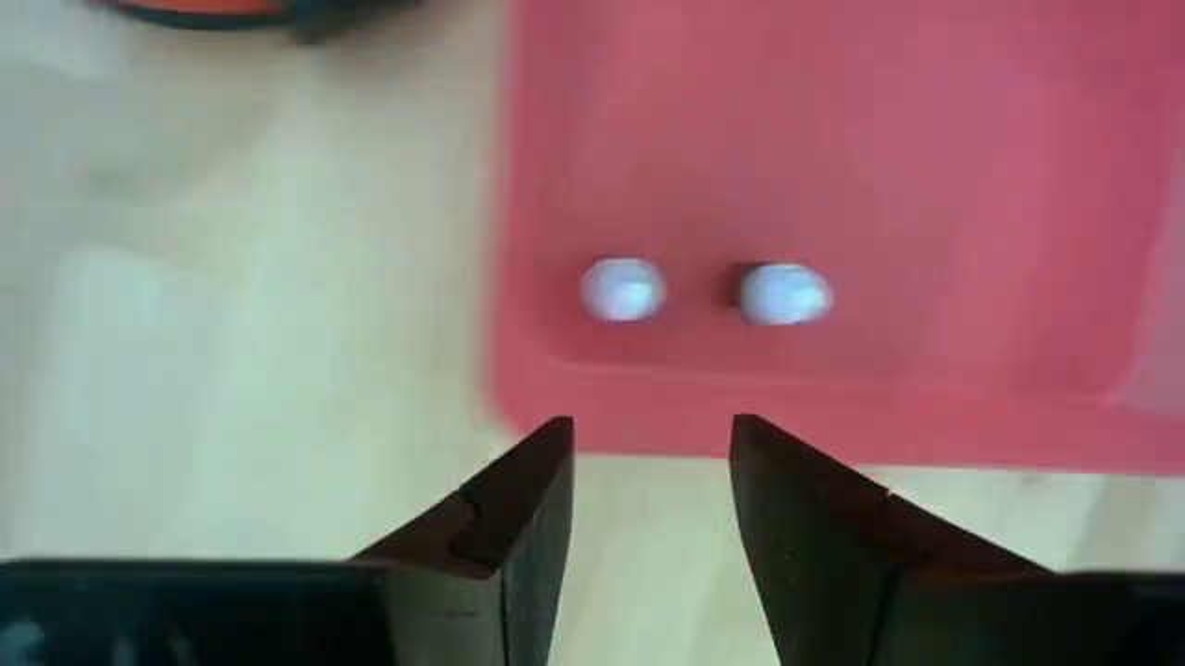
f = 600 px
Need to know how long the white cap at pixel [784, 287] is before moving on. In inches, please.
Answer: 1.0 inches
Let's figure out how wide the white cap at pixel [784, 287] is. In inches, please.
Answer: 0.7 inches
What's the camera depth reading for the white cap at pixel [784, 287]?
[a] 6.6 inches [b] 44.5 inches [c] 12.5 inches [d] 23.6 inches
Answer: [a] 6.6 inches
